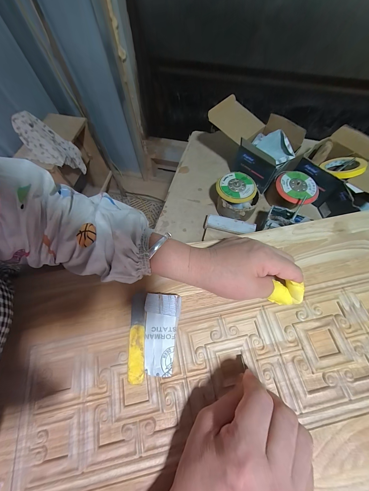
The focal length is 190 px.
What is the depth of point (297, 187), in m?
0.520
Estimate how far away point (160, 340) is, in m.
0.220
